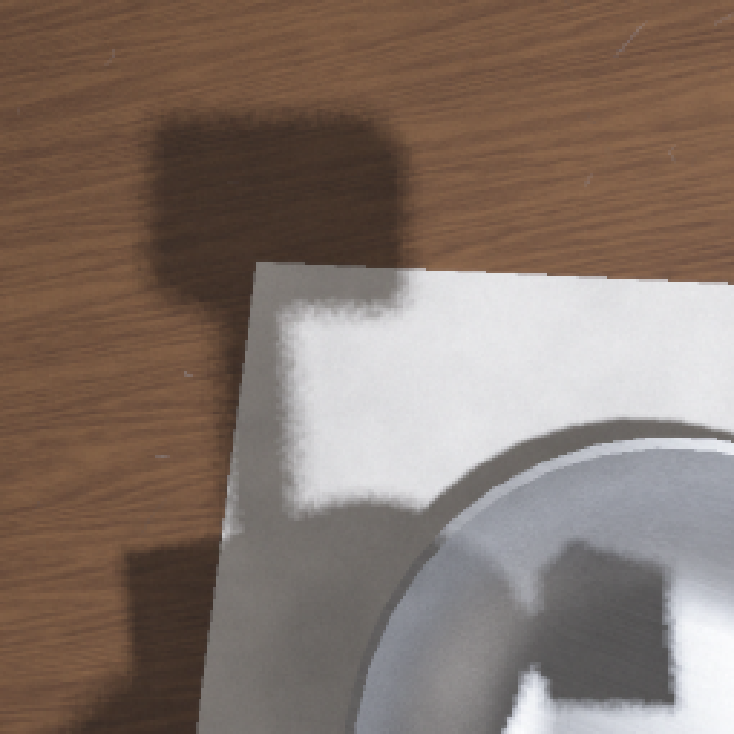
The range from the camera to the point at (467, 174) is 31.1 centimetres.
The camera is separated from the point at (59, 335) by 35.6 centimetres.
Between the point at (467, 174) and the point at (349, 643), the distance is 15.8 centimetres.
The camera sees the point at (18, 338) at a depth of 36.2 centimetres.
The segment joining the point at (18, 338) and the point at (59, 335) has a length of 1.6 centimetres.
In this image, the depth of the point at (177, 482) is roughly 33.2 centimetres.
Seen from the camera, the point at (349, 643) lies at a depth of 30.1 centimetres.
